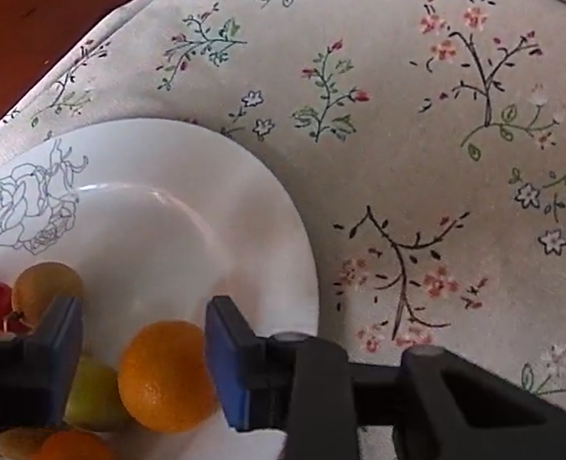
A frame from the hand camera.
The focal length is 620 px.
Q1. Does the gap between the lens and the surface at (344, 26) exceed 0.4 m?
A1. no

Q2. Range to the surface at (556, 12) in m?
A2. 0.225 m

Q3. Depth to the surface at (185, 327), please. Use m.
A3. 0.189 m

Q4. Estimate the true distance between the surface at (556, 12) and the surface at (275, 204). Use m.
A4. 0.138 m

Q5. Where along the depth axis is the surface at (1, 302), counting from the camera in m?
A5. 0.227 m

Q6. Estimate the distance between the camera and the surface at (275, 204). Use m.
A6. 0.221 m

